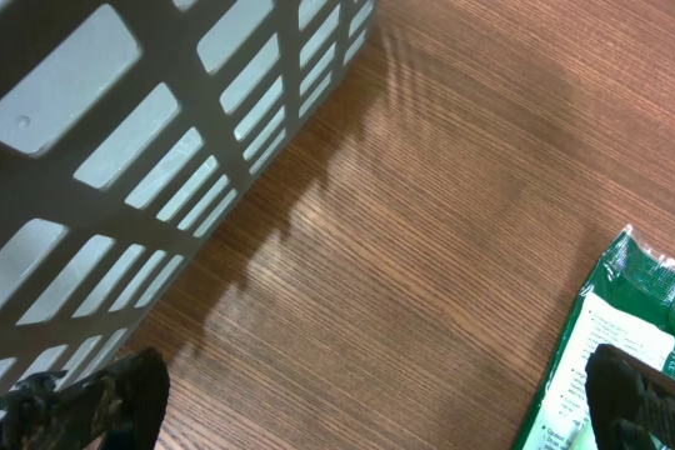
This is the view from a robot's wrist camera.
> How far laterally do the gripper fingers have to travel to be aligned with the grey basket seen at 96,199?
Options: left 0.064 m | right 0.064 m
left 0.064 m
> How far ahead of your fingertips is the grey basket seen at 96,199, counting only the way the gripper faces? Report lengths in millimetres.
14 mm
